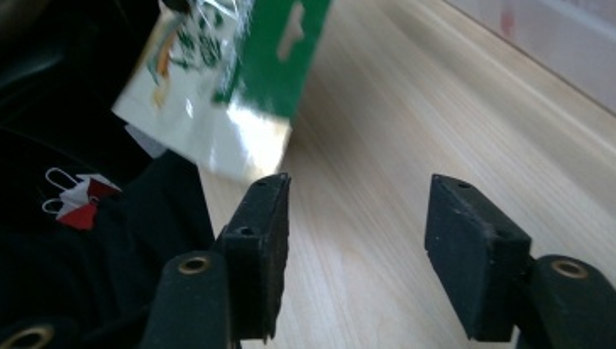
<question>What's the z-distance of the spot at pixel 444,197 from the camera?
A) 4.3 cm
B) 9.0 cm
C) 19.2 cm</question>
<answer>B)</answer>
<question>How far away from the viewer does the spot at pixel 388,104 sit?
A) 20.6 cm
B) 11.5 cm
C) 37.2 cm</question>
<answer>A)</answer>
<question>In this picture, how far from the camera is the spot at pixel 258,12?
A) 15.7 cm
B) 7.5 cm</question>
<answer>A)</answer>
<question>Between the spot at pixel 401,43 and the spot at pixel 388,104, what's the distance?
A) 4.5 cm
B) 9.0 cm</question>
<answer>A)</answer>
